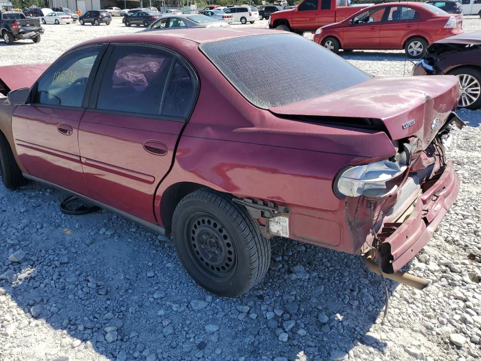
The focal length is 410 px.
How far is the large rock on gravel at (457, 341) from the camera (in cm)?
231.2
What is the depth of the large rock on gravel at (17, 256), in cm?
325.6
